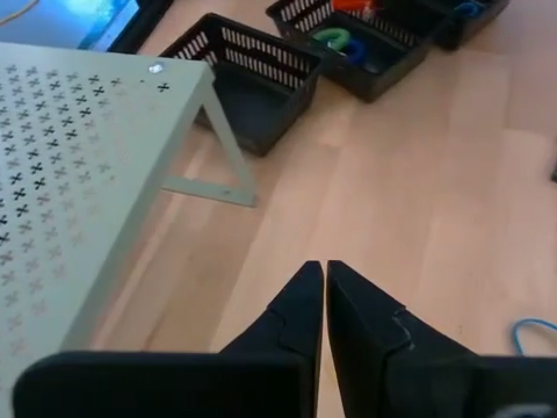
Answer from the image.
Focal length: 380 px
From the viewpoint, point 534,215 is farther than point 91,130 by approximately 0.096 m.
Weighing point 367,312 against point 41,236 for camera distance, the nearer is point 367,312.
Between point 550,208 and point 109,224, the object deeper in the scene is point 550,208.
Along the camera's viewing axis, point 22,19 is 0.554 m out.
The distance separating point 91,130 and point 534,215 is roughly 0.331 m.
